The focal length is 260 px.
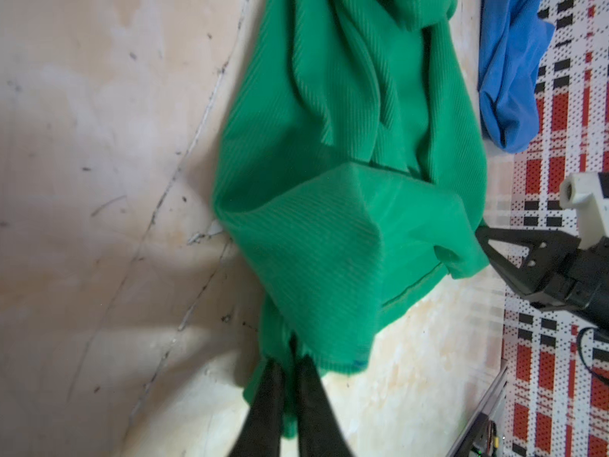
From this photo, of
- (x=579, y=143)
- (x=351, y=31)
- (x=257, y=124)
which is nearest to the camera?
(x=257, y=124)

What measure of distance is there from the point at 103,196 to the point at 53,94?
0.03 metres

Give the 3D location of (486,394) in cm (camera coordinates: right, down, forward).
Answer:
(31.2, 26.7, 46.7)

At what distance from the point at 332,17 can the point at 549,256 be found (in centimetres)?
30.3

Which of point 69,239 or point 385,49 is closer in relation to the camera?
point 69,239

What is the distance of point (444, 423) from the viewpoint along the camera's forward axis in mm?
313

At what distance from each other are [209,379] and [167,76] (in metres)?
0.10

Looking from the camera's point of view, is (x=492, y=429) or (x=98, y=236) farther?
(x=492, y=429)

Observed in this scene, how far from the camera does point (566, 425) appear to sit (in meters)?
0.54

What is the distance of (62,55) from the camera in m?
0.06

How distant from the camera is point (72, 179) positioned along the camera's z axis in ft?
0.22

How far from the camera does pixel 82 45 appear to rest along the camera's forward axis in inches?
2.63

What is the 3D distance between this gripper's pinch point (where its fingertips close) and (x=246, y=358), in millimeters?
26

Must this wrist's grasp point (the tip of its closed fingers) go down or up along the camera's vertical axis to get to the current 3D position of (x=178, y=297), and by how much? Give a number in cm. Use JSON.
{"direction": "up", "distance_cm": 2.7}

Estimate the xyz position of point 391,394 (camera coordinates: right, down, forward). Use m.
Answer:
(0.069, 0.124, 0.213)

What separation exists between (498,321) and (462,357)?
0.731ft

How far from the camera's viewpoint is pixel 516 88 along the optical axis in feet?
1.21

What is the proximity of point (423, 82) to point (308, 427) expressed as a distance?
204 mm

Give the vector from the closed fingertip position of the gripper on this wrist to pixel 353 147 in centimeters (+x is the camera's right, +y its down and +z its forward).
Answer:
(2.9, -8.5, 2.6)

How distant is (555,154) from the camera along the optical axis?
0.55m

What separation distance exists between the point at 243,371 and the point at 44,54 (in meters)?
0.12

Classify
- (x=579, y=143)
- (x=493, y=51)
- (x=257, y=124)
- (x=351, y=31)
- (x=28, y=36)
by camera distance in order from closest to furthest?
(x=28, y=36)
(x=257, y=124)
(x=351, y=31)
(x=493, y=51)
(x=579, y=143)

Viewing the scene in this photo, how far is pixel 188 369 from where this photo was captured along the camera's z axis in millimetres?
94

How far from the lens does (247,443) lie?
5.8 cm

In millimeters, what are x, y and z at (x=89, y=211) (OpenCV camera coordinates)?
(-62, -5, 70)

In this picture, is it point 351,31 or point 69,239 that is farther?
point 351,31

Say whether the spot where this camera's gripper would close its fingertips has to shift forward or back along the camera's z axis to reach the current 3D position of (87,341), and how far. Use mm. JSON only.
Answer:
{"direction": "back", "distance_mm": 23}
